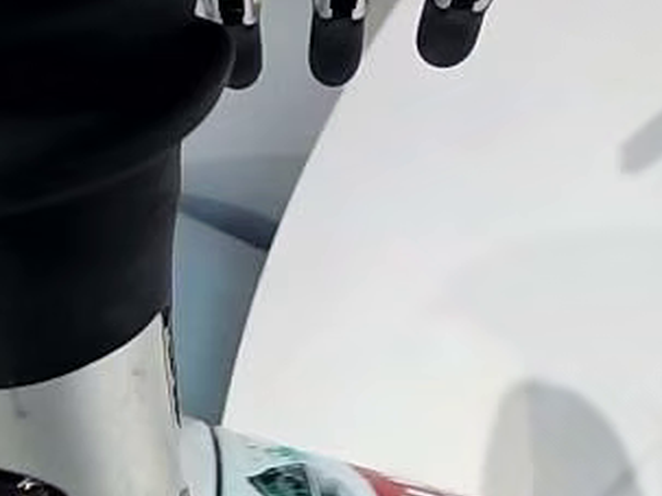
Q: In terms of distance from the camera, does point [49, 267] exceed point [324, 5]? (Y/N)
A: N
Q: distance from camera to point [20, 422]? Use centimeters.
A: 7
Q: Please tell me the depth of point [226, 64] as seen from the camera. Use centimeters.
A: 6
